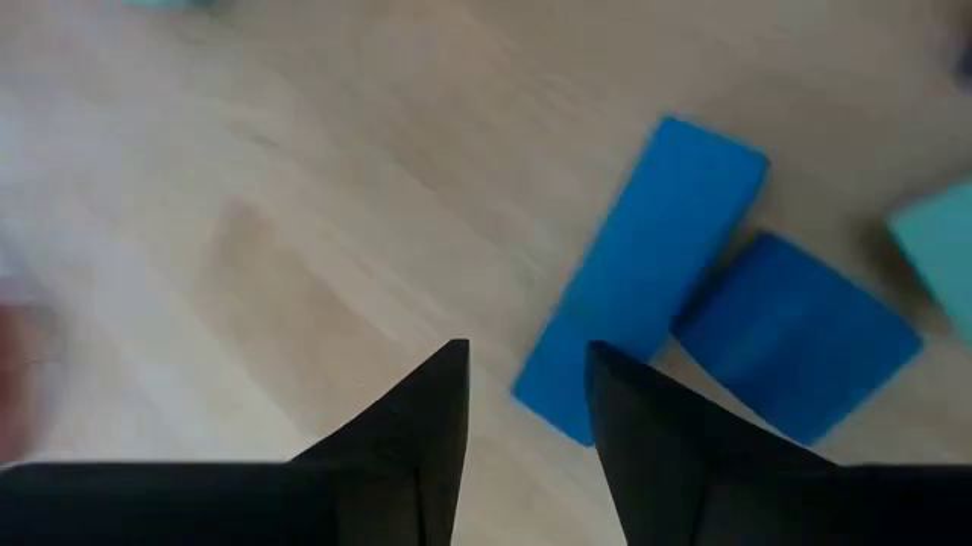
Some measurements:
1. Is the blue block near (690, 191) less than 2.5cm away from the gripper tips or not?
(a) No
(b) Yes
(a) No
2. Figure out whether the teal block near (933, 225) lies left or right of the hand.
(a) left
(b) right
(b) right
